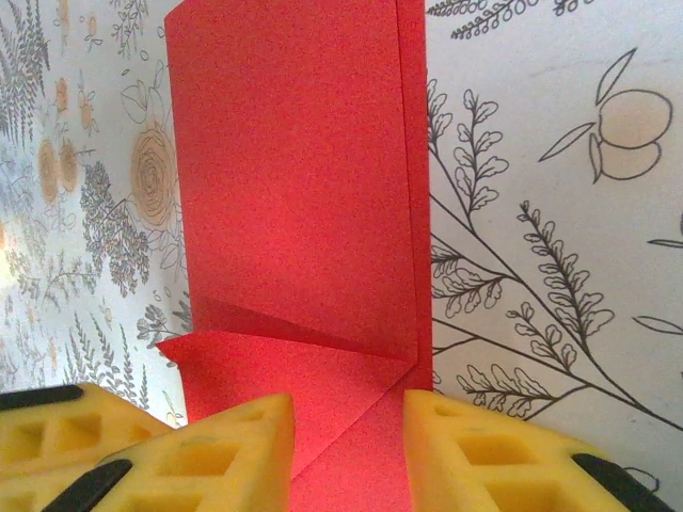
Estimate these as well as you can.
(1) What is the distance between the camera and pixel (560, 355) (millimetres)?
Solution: 73 mm
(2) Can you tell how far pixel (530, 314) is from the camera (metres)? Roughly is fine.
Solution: 0.08 m
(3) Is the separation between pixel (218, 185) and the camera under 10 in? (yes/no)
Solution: yes
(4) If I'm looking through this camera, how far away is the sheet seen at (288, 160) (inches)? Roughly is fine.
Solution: 4 in
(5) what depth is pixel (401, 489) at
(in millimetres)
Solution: 99 mm
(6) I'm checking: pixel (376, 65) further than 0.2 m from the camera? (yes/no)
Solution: no
